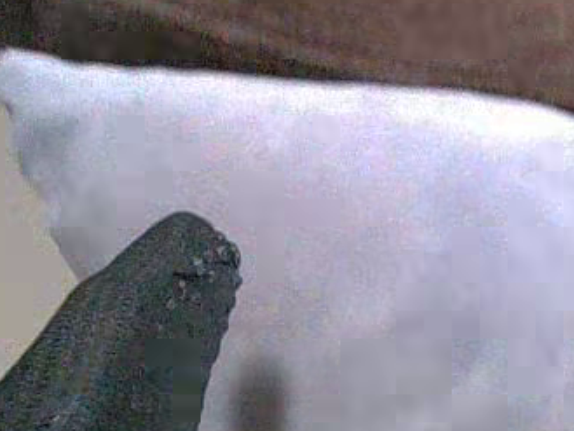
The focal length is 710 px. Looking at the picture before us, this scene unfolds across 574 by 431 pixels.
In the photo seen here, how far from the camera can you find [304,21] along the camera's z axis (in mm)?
213

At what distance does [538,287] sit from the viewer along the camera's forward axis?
13.8 centimetres

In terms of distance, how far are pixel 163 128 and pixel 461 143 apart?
2.87 inches

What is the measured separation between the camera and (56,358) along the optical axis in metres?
0.07

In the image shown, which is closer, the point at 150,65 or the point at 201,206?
the point at 201,206

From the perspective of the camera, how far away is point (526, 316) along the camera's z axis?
0.14m

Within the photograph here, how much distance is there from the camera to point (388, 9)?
0.671ft

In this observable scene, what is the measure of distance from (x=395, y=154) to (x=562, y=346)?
56 mm

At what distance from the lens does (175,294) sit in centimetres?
8.9

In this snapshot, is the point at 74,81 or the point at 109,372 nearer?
the point at 109,372

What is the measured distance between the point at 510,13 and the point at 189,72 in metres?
0.11

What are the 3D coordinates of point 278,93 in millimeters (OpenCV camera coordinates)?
(-2, -31, 181)

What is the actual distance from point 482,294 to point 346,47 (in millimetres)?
97

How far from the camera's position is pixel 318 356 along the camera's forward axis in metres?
0.15

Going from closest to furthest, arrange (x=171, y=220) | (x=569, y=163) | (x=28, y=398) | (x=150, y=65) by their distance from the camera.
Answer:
1. (x=28, y=398)
2. (x=171, y=220)
3. (x=569, y=163)
4. (x=150, y=65)

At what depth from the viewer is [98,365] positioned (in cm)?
7.3

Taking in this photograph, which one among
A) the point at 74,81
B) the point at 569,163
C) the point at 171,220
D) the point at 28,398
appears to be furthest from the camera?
the point at 74,81

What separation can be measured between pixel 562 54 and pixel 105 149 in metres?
0.13

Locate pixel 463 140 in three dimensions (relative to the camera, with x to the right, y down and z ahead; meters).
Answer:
(0.040, -0.017, 0.159)

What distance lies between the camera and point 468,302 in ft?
0.46

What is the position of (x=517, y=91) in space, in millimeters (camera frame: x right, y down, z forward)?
(66, -35, 196)

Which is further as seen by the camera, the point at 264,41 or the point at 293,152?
the point at 264,41
